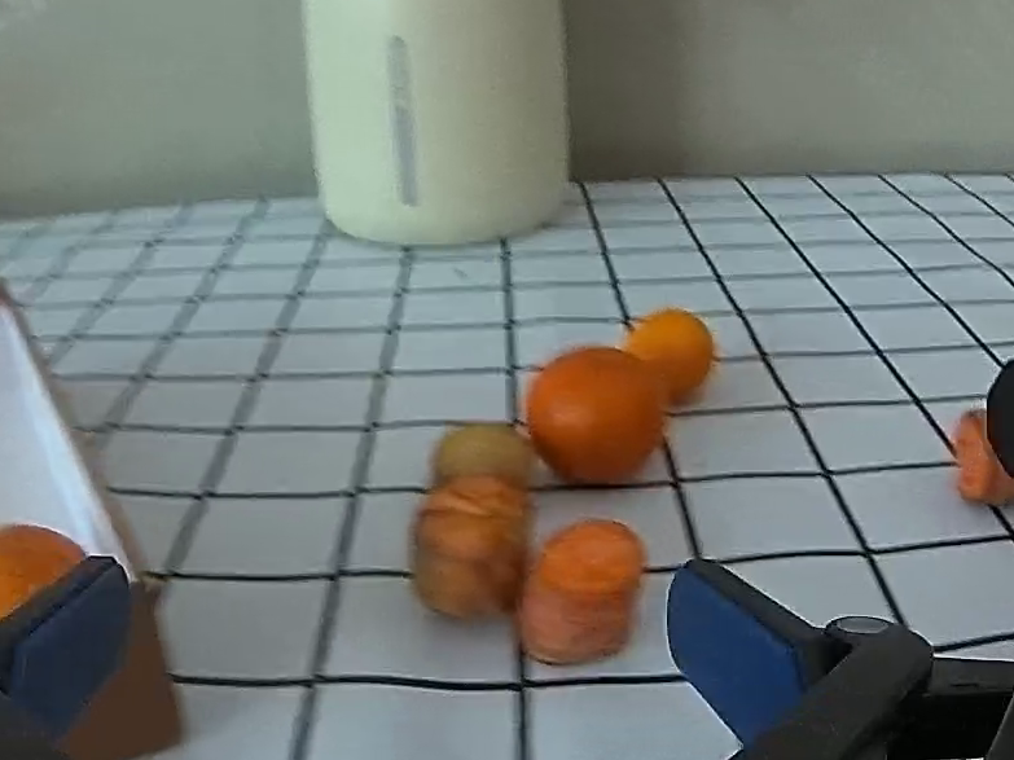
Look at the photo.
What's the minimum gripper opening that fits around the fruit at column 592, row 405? 4.0 centimetres
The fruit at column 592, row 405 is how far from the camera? 26.5 centimetres
